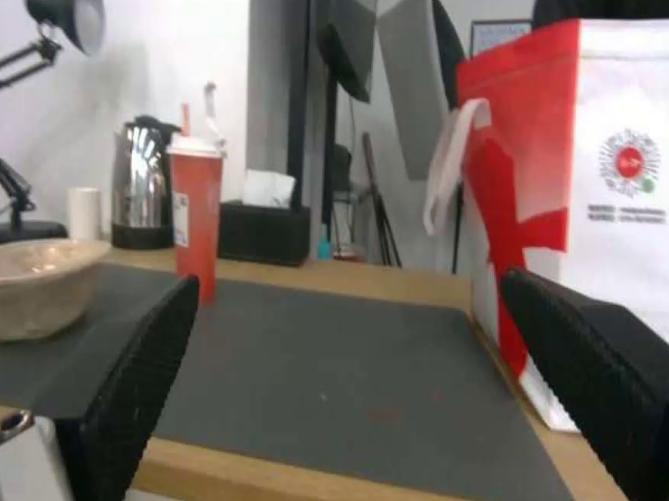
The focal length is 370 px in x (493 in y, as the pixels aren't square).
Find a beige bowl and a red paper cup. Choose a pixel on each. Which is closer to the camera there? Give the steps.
Beige bowl: pixel (29, 289), depth ~ 39.5 cm
Red paper cup: pixel (195, 160), depth ~ 54.2 cm
Comparison: 39.5 < 54.2
Closer: beige bowl
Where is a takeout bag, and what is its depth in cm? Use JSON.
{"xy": [564, 139], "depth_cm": 34.3}
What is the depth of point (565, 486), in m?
0.290
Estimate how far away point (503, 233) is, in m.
0.401
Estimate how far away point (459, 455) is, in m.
0.312
